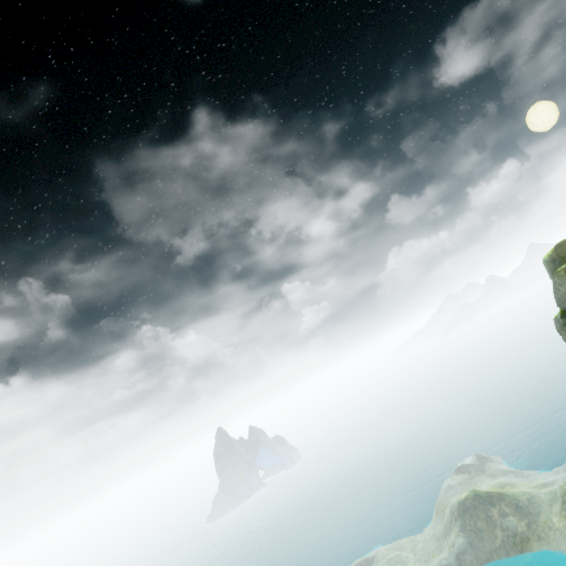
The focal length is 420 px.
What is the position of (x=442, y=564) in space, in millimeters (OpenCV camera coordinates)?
(21816, 38195, 51851)

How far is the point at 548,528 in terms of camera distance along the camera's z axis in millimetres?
46339

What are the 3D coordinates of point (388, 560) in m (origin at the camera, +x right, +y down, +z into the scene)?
(16.89, 43.60, 61.01)

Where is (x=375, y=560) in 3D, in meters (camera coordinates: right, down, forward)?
(15.50, 45.48, 63.88)

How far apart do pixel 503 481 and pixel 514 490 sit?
5.82 meters

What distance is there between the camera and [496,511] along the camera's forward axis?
51.9 meters

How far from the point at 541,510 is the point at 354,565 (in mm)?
34017

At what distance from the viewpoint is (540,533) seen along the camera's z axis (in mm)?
46799

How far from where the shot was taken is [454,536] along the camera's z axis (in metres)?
54.5

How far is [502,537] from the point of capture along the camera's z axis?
1943 inches

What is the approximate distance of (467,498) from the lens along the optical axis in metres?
55.0

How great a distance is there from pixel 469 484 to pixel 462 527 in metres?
13.9

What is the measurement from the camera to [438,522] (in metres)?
63.9

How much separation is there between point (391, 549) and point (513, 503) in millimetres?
22434

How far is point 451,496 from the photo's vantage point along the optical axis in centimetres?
6455

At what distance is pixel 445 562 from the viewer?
169 ft
